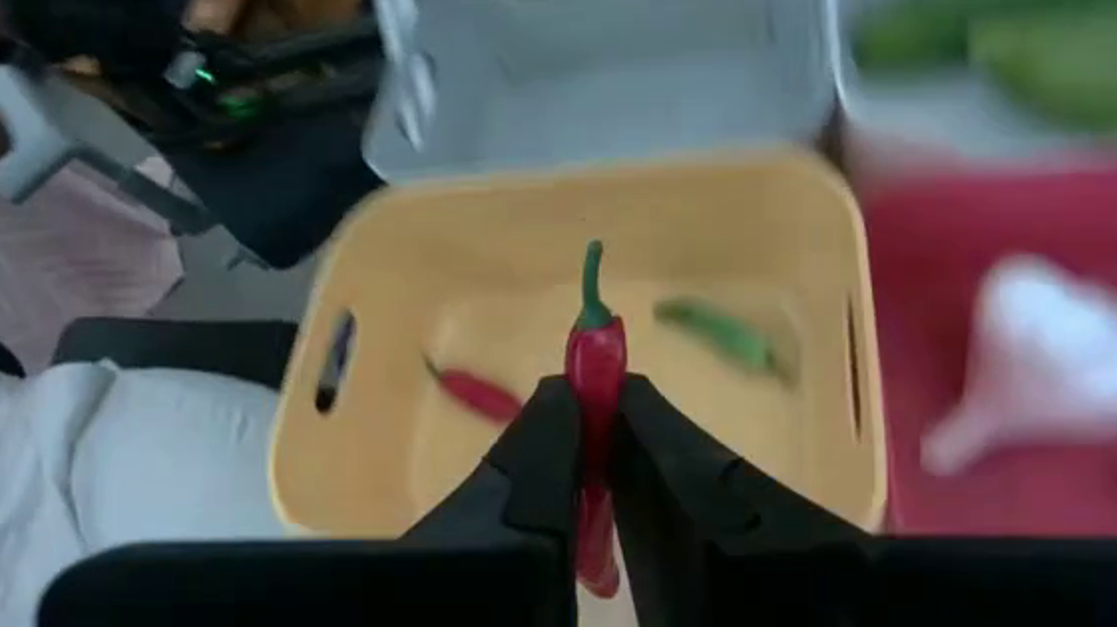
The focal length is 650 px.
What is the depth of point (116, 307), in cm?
156.4
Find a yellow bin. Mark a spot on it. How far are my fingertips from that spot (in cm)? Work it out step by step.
Where the fingertips would meet: at (592, 407), depth ≈ 10.9 cm
Yellow bin: at (731, 229), depth ≈ 25.6 cm
Ahead = object depth − fingertip depth = 25.6 − 10.9 = 14.7 cm
Right of the fingertips ≈ 6.9 cm
Down from the fingertips ≈ -4.5 cm
Straight-line distance = √(ahead² + right² + down²) = √(14.7² + 6.9² + (-4.5)²) = 16.9 cm
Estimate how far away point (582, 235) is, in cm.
27.9
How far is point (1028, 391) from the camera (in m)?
0.198
